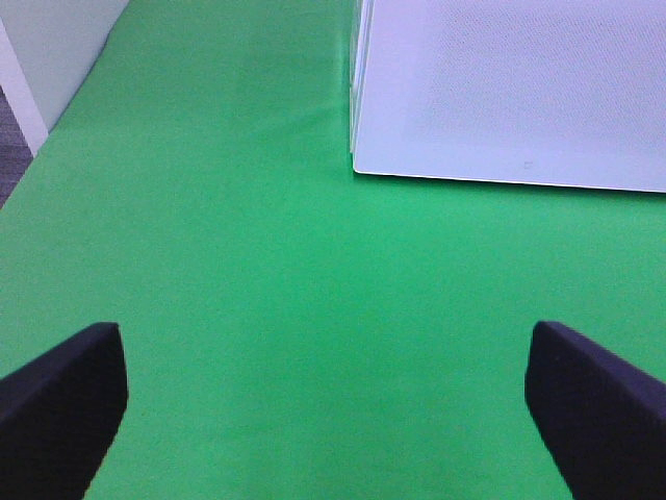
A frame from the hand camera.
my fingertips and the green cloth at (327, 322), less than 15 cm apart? nope
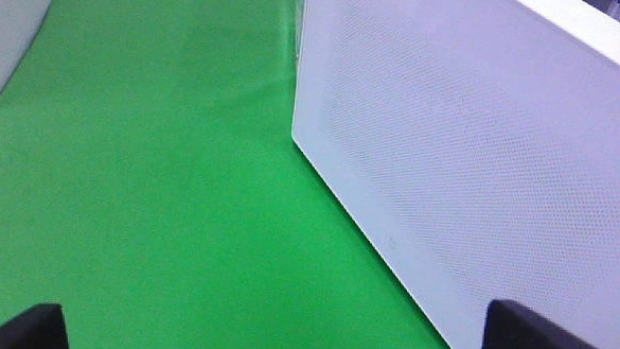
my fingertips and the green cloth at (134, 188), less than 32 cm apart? nope
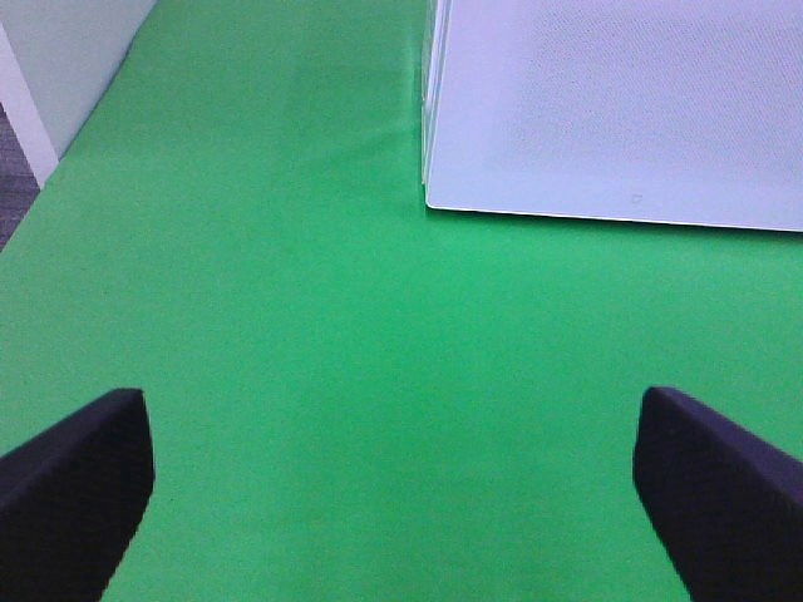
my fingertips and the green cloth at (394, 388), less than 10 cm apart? nope
